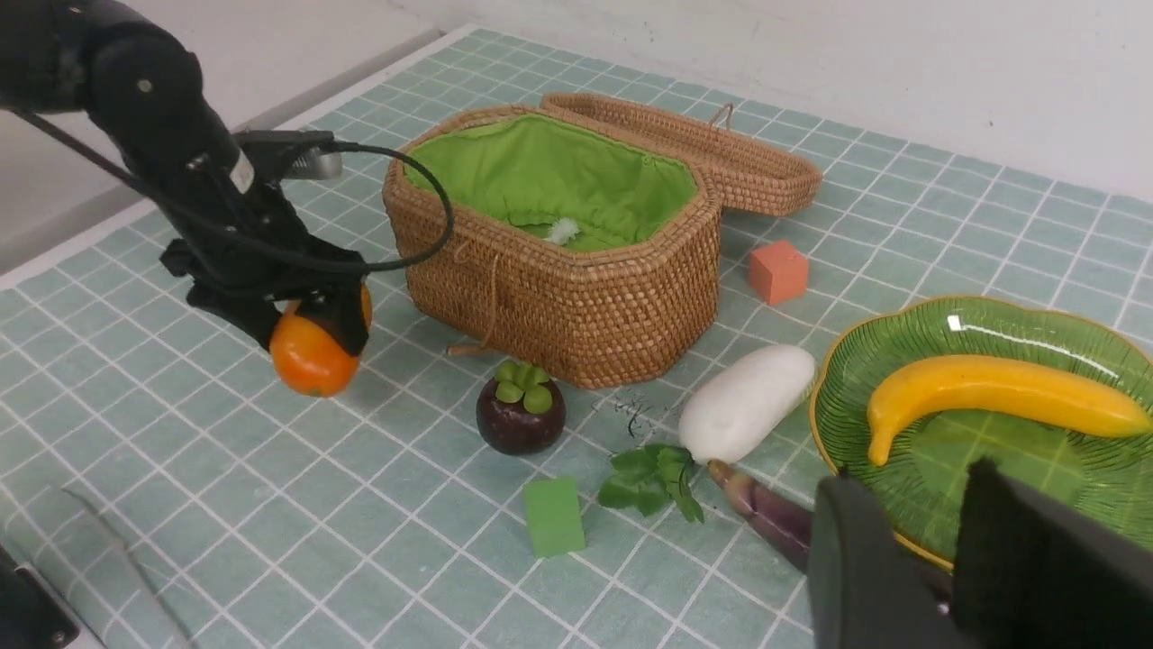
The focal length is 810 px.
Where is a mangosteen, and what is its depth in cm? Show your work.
Position in the image: (518, 402)
Endpoints: (494, 449), (548, 375)
Apparent size = √((548 - 494)² + (449 - 375)²) = 92 px
Actual size ≈ 6.4 cm
Depth = focal length · actual size / apparent size = 810 · 6.4 / 92 = 56.3 cm
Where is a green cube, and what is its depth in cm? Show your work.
Position in the image: (550, 494)
Endpoints: (548, 479), (559, 554)
Apparent size = √((559 - 548)² + (554 - 479)²) = 76 px
Actual size ≈ 4.9 cm
Depth = focal length · actual size / apparent size = 810 · 4.9 / 76 = 52.2 cm
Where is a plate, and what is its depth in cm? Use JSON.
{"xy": [1086, 470], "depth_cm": 55.0}
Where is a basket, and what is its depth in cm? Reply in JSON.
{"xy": [767, 178], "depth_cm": 69.4}
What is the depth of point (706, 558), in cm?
52.4
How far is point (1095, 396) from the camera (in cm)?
54.3
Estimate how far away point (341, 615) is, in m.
0.518
